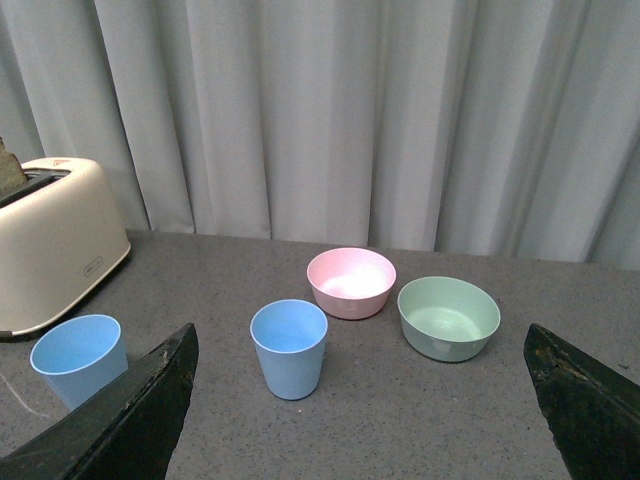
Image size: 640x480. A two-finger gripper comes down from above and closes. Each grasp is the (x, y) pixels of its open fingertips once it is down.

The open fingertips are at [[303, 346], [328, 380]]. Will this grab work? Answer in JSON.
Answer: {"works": true}

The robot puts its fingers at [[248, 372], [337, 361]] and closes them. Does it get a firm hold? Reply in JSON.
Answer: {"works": true}

